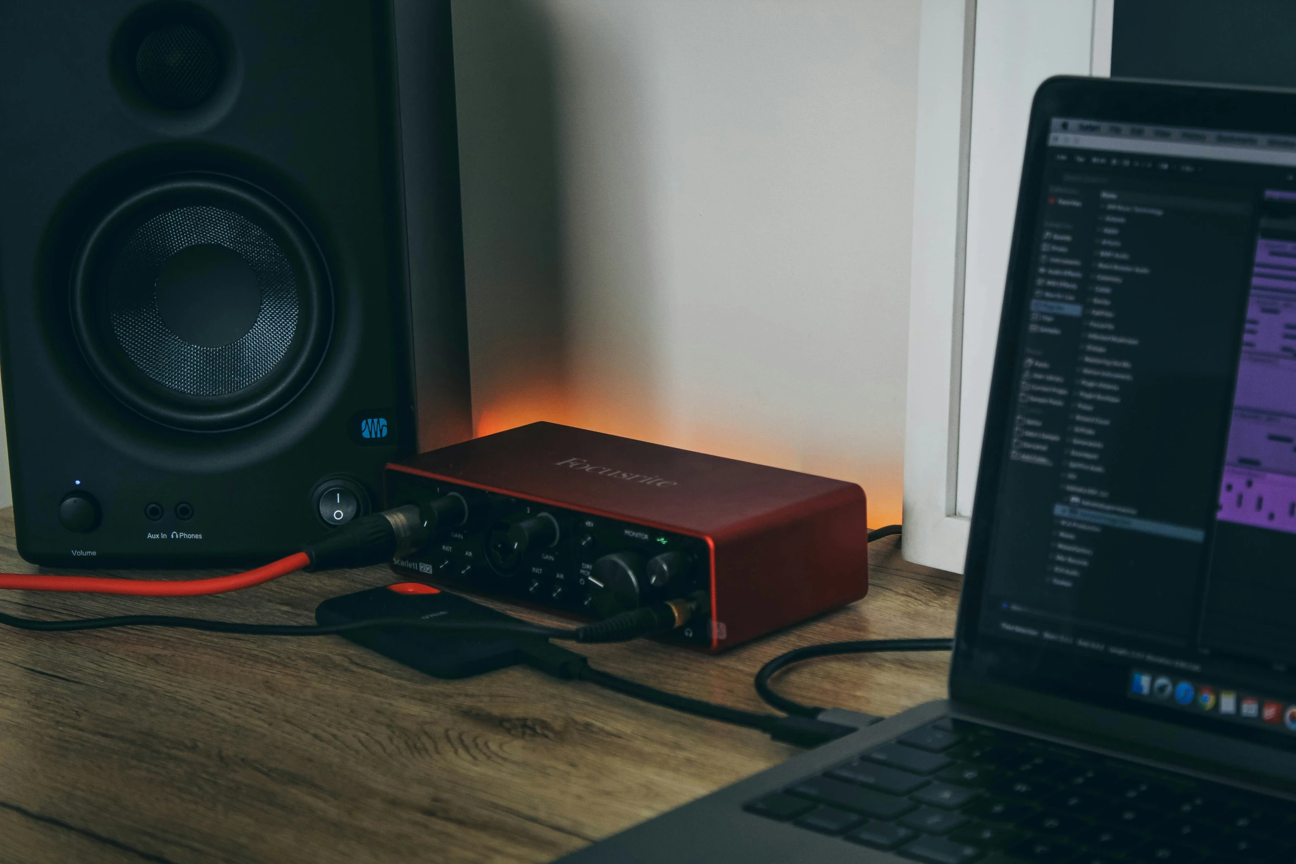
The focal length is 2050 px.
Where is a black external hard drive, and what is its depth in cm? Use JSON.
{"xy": [424, 642], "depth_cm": 75.8}
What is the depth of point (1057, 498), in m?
0.650
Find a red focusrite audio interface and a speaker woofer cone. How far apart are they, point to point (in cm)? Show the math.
Red focusrite audio interface: at (634, 531), depth ≈ 76.0 cm
Speaker woofer cone: at (201, 302), depth ≈ 85.8 cm
Gap in the image plane ≈ 20.3 cm
Depth gap = 85.8 - 76.0 = 9.8 cm
Distance = √(gap in the image plane² + depth gap²) = √(20.3² + 9.8²) = 22.5 cm
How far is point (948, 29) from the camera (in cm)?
79.3
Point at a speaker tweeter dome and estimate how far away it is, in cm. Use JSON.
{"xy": [178, 65], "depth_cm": 82.9}
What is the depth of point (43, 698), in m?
0.723
